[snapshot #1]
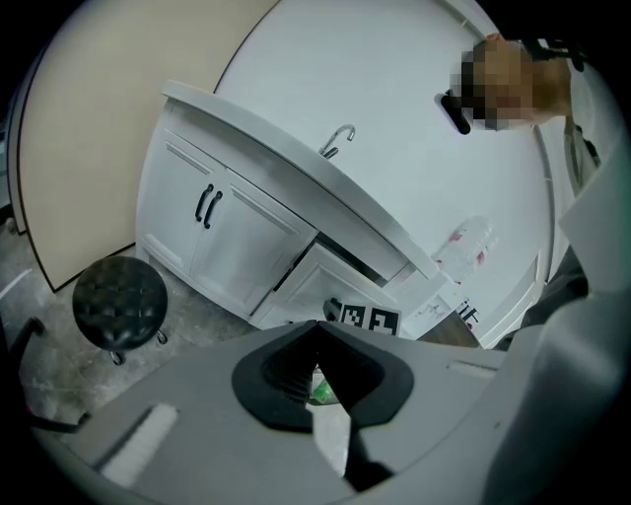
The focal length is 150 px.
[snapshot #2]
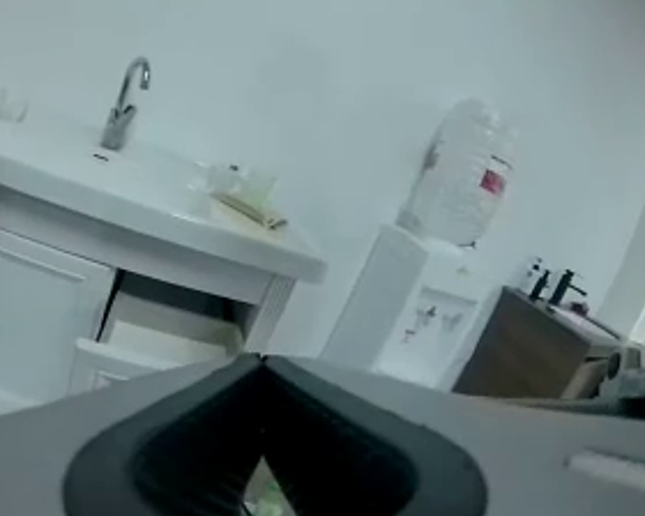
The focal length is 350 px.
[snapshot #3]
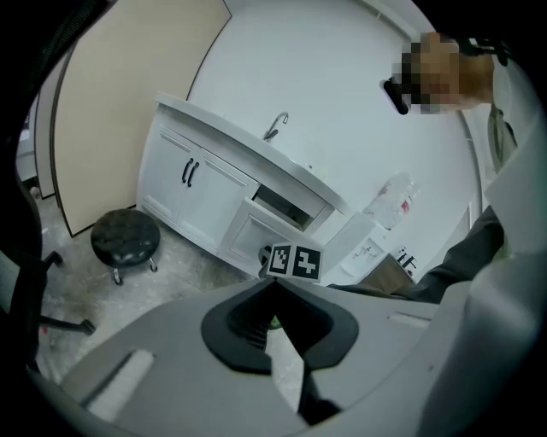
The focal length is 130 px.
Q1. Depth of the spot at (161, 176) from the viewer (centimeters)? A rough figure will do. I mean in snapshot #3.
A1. about 51 cm

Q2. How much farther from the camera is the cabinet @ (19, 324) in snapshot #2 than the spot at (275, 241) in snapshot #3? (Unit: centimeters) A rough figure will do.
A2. 14 cm

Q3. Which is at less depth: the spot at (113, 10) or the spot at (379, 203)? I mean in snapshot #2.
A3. the spot at (113, 10)

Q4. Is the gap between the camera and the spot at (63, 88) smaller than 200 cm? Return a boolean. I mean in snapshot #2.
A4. true

